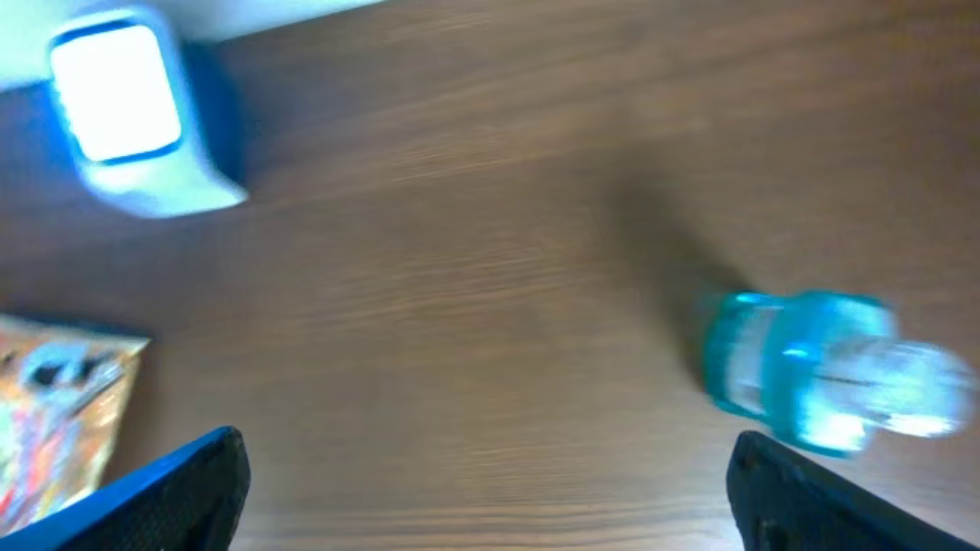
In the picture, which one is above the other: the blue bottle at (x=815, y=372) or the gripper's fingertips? In the picture, the blue bottle at (x=815, y=372) is above the gripper's fingertips.
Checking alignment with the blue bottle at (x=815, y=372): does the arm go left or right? Should be right.
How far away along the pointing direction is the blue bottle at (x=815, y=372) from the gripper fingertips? It's 9.3 cm.
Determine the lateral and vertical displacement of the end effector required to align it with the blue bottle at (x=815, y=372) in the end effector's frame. Move 13.2 cm right and 4.7 cm down.
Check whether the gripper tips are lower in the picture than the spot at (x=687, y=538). No.
